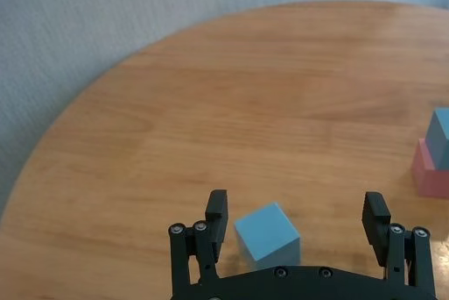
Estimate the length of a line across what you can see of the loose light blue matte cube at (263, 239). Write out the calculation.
True size ≈ 3.4 cm
Opposite edges: (241, 246), (296, 230)
Apparent size = sqrt((296 - 241)^2 + (246 - 230)^2) = 57 px
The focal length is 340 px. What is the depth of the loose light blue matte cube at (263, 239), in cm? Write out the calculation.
Depth = focal length * true size / apparent size = 340 * 3.4 / 57 = 20.3 cm
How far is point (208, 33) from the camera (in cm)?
48.8
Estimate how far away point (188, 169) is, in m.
0.285
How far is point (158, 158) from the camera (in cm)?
29.8
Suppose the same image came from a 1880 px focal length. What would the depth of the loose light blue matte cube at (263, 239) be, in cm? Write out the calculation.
Depth = focal length * true size / apparent size = 1880 * 3.4 / 57 = 112.1 cm
